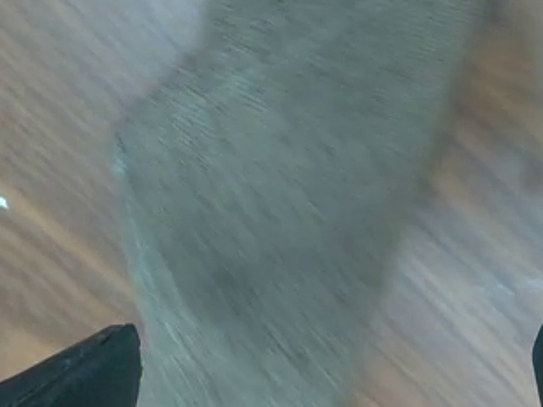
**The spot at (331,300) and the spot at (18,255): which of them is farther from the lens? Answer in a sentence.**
The spot at (18,255) is the farther one.

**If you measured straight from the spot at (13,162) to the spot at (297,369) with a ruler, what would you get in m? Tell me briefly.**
Roughly 0.097 meters in a straight line.

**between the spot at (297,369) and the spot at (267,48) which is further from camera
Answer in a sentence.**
That would be the spot at (297,369).

